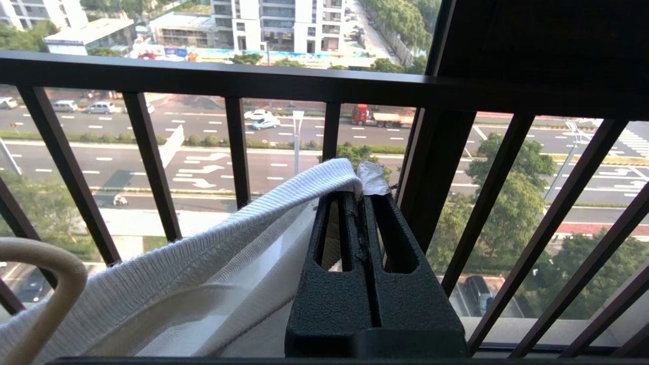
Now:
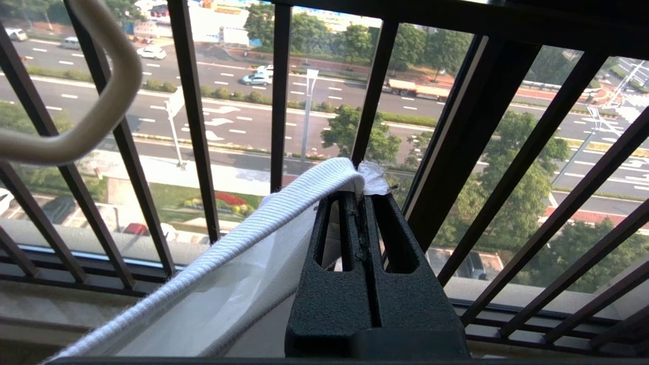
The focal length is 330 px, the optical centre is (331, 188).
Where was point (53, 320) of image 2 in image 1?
out of view
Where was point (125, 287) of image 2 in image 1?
hidden
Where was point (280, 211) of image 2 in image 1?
moved
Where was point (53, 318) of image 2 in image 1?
out of view
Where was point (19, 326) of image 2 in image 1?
out of view
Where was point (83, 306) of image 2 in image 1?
out of view
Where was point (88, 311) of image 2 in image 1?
out of view
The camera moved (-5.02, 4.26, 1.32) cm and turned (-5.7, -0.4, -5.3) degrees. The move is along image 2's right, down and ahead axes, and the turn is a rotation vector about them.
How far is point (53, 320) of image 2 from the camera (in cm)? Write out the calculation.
Match in image 1: out of view, so can't triangulate
Estimated depth ≈ 71.3 cm
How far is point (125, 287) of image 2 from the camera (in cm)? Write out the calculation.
Match in image 1: hidden, so can't triangulate
Estimated depth ≈ 71.9 cm
